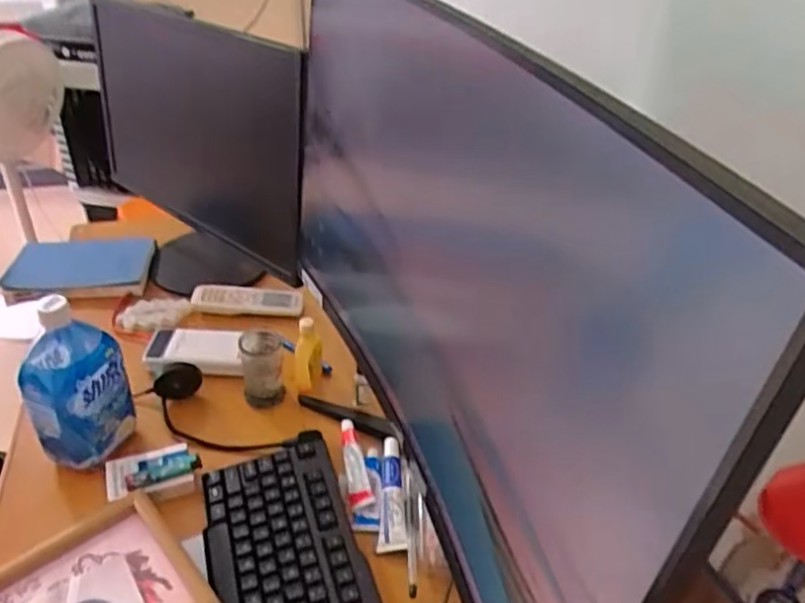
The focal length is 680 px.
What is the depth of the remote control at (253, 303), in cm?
103.9
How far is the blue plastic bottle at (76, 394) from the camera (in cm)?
75.2
